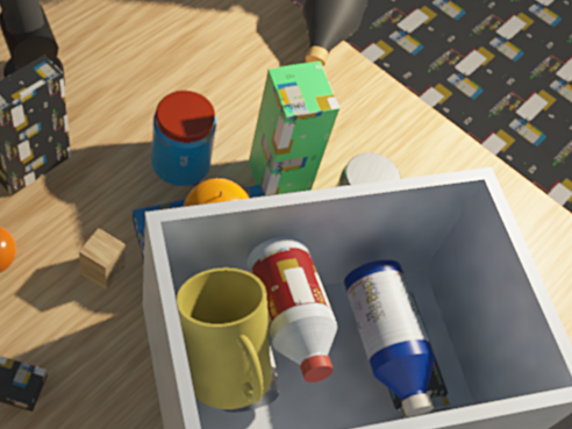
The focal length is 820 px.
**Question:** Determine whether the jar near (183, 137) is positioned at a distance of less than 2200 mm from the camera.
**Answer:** yes

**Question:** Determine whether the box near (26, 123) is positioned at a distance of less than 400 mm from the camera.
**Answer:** no

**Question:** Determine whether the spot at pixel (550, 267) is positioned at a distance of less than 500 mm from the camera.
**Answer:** no

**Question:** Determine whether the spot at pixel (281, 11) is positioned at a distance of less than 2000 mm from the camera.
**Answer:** yes

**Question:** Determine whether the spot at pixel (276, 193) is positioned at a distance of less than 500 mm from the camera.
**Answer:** no

